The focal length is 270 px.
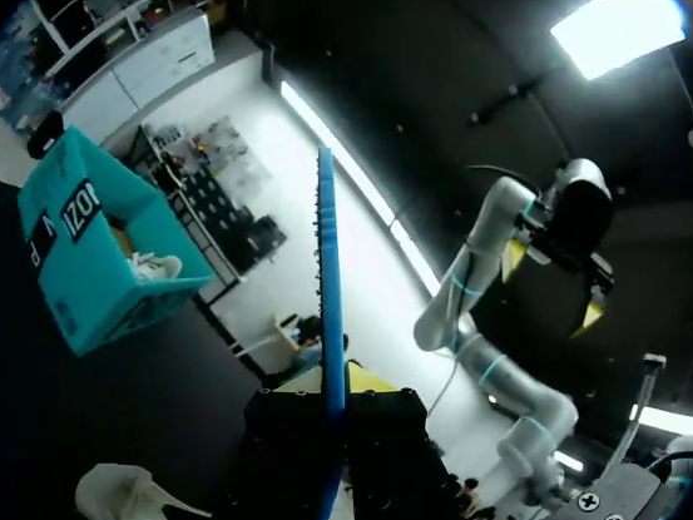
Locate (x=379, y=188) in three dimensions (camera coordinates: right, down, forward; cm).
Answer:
(37.1, -80.8, 290.7)

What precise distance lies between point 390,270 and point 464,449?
3694 millimetres

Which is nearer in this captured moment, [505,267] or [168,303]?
[505,267]

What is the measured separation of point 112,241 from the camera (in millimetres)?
201

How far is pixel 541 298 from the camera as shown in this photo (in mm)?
2739

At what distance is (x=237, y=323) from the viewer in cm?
287.8

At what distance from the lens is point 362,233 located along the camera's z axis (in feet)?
11.16

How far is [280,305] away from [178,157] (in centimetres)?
232.4

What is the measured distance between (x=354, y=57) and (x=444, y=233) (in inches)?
101.96

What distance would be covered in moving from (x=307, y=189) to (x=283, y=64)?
1.87 meters

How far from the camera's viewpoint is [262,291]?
2.99m

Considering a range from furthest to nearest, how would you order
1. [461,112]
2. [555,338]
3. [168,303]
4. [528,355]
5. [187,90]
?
[528,355]
[555,338]
[187,90]
[461,112]
[168,303]

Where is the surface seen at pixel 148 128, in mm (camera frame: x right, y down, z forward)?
(-2441, -1661, 2298)

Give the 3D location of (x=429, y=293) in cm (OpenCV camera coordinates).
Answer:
(118.3, 47.9, 363.5)

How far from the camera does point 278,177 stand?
3138mm

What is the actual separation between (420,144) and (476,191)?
2.841 ft

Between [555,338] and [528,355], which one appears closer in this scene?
[555,338]

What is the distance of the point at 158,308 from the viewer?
37.2 centimetres

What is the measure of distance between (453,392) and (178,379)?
14.260 feet

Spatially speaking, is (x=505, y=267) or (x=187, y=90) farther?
(x=187, y=90)

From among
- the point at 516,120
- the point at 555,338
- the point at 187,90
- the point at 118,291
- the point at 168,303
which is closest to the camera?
the point at 118,291

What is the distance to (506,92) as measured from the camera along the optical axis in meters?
1.54

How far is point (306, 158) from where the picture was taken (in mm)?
3272
